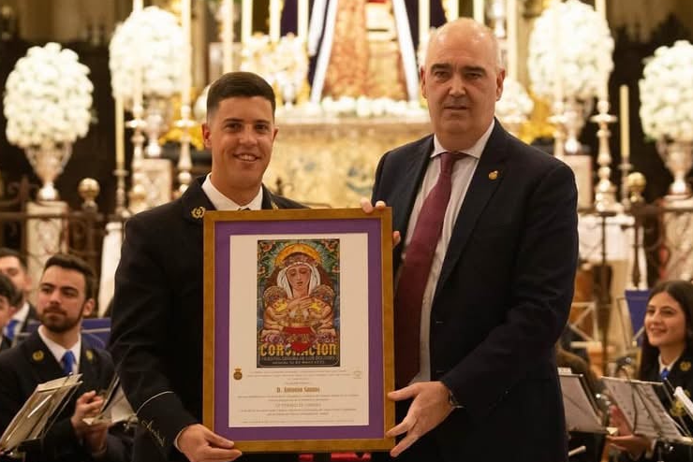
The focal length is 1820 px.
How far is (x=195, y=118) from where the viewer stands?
13938 millimetres

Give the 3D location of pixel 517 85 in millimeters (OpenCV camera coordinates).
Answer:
(1257, -1071, 13364)

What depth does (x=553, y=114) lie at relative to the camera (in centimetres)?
1252

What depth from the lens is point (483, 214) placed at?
4.09 meters

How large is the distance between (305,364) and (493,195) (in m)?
0.58

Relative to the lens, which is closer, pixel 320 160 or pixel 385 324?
pixel 385 324

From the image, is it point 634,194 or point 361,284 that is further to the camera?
point 634,194

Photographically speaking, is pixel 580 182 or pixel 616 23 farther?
pixel 616 23

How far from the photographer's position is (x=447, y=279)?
159 inches

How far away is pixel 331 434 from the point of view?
392 cm

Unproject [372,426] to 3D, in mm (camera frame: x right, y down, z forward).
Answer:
(55, 421, 3918)

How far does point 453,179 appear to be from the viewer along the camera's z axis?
421 cm

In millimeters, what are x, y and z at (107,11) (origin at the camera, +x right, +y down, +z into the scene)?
(-2507, -2301, 19066)

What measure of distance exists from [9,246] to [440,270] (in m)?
11.3

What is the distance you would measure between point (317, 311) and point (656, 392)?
1970mm

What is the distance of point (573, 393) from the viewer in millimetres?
5656

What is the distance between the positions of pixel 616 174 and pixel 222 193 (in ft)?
40.8

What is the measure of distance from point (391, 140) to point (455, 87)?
29.9ft

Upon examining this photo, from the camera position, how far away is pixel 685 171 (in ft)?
44.6

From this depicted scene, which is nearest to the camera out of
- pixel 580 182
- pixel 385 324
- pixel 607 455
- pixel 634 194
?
pixel 385 324

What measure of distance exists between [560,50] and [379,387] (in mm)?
9395

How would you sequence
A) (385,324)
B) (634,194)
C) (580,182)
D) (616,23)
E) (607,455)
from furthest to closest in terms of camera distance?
1. (616,23)
2. (580,182)
3. (634,194)
4. (607,455)
5. (385,324)

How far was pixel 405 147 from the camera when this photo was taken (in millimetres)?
4429
